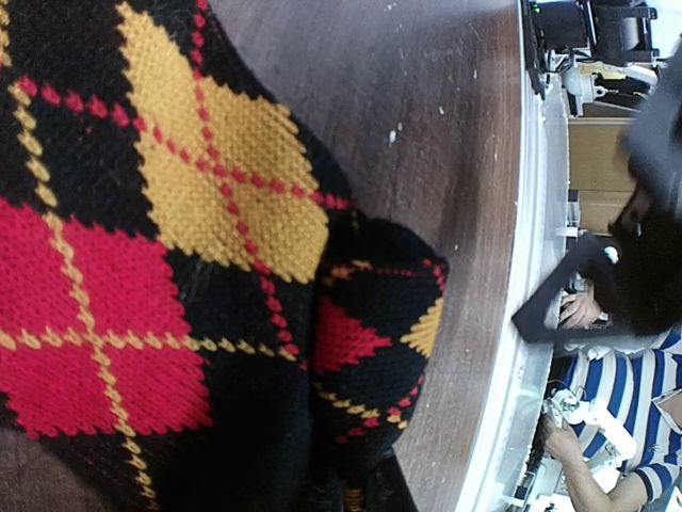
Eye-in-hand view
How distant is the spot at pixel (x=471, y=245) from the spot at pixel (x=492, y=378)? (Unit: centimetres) I get 12.4 centimetres.
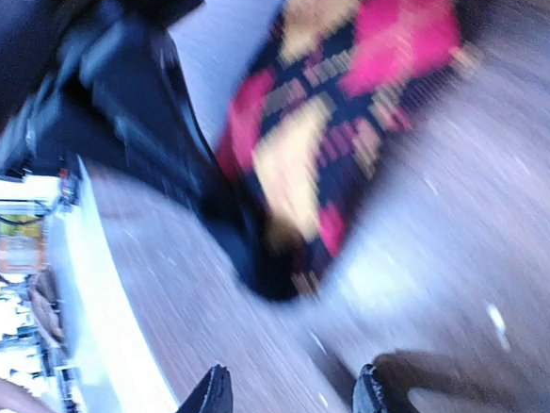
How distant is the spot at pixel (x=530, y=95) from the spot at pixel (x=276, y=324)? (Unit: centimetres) I get 11.6 centimetres.
